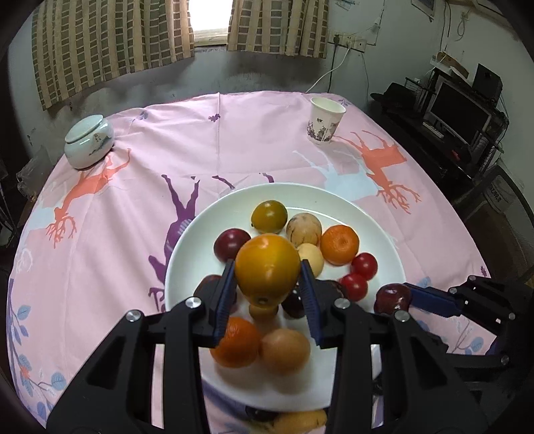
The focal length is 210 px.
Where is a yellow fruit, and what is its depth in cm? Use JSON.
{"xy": [267, 261], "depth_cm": 10.1}
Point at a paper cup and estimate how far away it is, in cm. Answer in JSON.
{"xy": [327, 112], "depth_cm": 33.1}
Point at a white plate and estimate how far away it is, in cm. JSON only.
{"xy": [321, 204], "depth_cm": 26.2}
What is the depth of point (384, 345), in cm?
6.0
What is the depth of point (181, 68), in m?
0.74
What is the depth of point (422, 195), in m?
0.31
